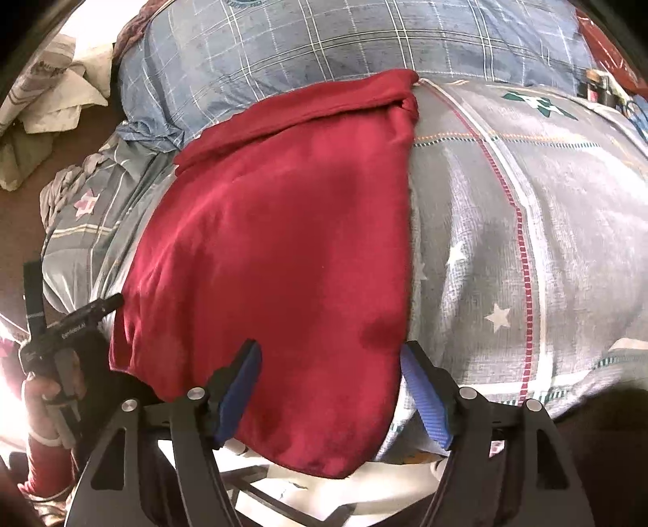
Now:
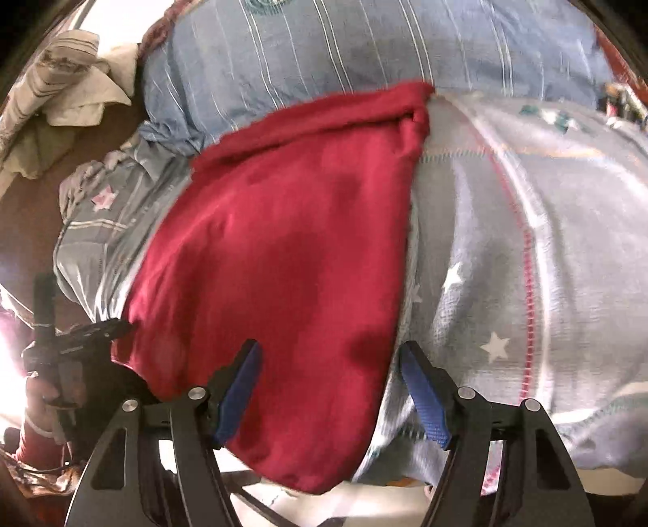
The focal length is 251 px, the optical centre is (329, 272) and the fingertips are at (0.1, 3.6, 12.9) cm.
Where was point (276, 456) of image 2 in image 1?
[297, 445]
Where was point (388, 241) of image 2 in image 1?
[390, 224]
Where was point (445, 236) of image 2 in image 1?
[444, 217]
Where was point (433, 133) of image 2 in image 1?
[422, 119]
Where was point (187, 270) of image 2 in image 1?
[182, 268]
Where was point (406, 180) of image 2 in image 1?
[401, 166]
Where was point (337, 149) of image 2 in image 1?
[327, 138]
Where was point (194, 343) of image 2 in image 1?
[198, 341]
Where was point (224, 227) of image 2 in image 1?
[219, 221]
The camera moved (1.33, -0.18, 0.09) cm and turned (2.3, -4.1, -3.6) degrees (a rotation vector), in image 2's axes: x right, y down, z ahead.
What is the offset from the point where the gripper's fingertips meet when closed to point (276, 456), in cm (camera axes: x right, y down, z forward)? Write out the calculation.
Match in image 1: (297, 445)
Lens distortion: too large to triangulate
Depth by eye ≈ 11.4 cm
Right of the camera ≈ -3.1 cm
Down from the camera ≈ 10.6 cm
Offset = (right, down, depth) - fingertips = (-3.1, 10.6, 11.4) - (0.1, 3.6, 12.9) = (-3.2, 7.0, -1.5) cm
Between the fingers? no
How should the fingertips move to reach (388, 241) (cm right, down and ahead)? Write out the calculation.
Match in image 1: (390, 224)
Lens distortion: small
Corrected for the turn = (390, 224) rotated by (-2.3, 4.1, 3.6) degrees = (412, 238)
Shift in x = 412 - 388 = 24 px
Pixels from centre = 412 - 329 = 83 px
Depth = (focal length * move right - pixels from centre * move ahead) / shift = (251 * 1.33 - 83 * 0.09) / 24 = (333.83 - 7.47) / 24 = 326.36 / 24 = 13.6 cm
Right of the camera = (x - centre x) * depth / focal length = (388 - 329) * 13.6 / 251 = 3.2 cm
Down from the camera = (y - centre y) * depth / focal length = (241 - 272) * 13.6 / 251 = -1.7 cm
Offset = (right, down, depth) - fingertips = (3.2, -1.7, 13.6) - (0.1, 3.6, 12.9) = (3.1, -5.3, 0.7) cm
Between the fingers? no
